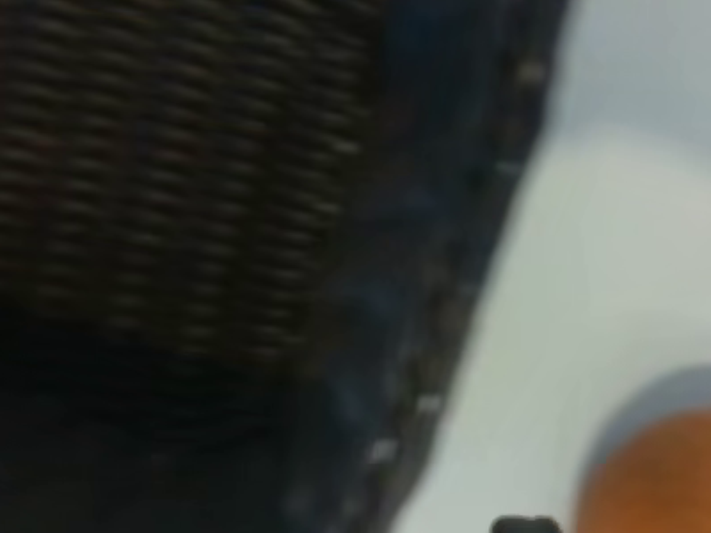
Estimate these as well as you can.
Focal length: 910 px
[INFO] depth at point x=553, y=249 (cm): 24.9
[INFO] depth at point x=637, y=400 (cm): 24.3
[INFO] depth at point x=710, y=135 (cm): 24.5
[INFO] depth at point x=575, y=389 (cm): 24.5
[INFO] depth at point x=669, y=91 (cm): 24.7
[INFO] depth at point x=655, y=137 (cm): 24.8
